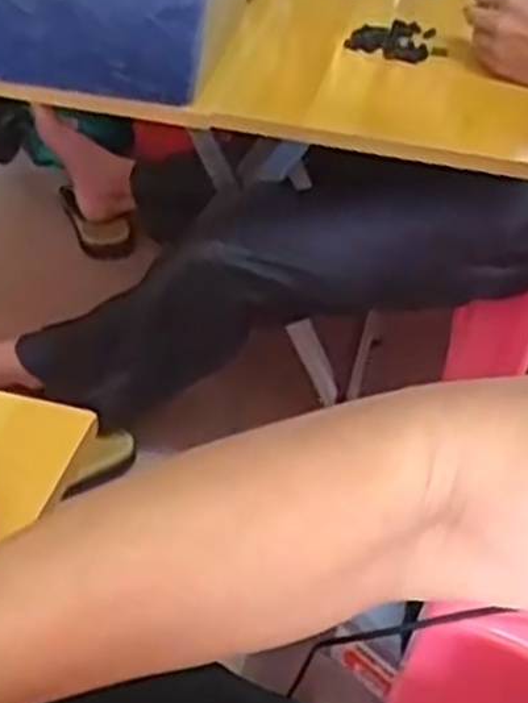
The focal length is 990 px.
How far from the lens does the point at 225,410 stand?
1.271m

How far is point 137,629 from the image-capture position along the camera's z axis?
0.295 metres

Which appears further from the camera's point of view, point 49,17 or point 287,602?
point 49,17

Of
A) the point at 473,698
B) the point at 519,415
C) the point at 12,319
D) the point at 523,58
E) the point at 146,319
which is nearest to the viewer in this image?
the point at 519,415

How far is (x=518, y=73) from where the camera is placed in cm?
97.9

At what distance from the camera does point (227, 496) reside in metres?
0.296

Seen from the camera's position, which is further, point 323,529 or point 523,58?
point 523,58

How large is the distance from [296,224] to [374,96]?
0.437 meters

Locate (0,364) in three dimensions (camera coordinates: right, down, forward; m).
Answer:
(-0.348, 0.016, 1.291)

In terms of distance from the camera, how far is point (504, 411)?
0.964ft

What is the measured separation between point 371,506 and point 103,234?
138.2 centimetres

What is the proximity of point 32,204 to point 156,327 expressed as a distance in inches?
28.60

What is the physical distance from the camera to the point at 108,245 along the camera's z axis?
63.85 inches

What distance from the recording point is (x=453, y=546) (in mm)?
308

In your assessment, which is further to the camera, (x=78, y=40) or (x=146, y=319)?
(x=146, y=319)

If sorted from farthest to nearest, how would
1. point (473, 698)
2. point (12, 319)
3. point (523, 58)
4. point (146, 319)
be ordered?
point (12, 319)
point (146, 319)
point (523, 58)
point (473, 698)

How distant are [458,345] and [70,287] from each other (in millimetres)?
815

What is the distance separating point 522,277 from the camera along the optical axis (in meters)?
1.016

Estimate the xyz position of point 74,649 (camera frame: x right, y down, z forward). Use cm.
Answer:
(-5.7, 9.0, 29.0)

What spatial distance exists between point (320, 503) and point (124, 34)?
64.9 cm

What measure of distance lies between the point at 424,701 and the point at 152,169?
1.168 meters

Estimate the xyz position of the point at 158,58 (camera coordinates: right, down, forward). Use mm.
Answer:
(-90, -248, 856)

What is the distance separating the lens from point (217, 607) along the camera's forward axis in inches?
11.86
